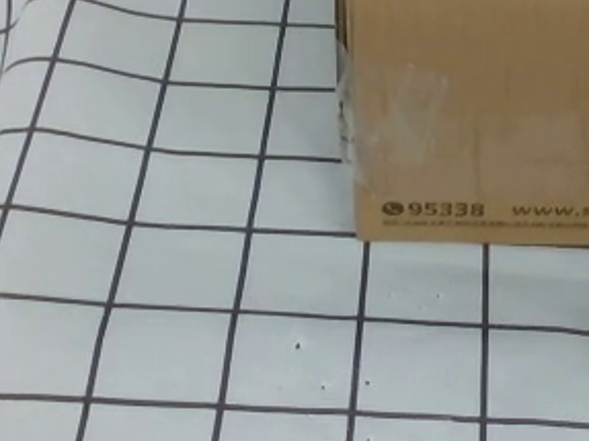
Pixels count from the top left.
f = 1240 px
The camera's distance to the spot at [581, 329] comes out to 0.47 m.
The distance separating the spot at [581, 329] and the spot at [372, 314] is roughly 0.08 m.
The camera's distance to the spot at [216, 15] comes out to 0.59 m.
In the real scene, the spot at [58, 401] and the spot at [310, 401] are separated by 0.09 m, point to point.
